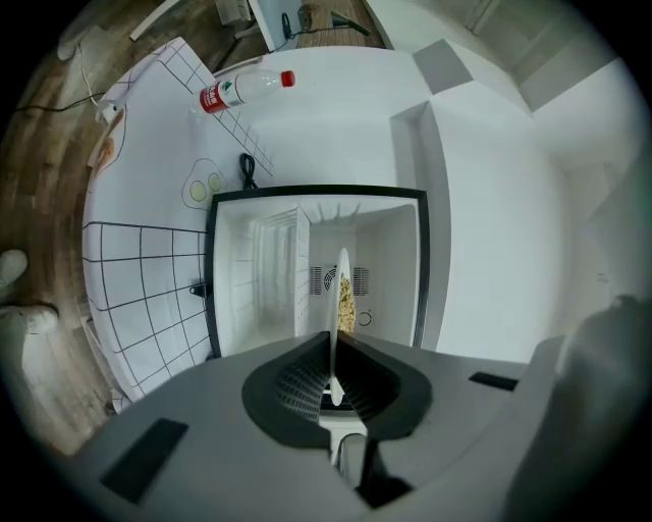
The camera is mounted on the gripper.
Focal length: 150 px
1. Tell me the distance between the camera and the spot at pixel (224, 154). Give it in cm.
approx. 31.7 centimeters
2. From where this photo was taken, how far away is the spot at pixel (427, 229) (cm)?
approx. 25.6 centimeters
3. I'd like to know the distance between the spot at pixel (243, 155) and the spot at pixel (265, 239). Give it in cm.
approx. 27.5 centimeters
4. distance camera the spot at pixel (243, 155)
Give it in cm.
approx. 38.7 centimeters
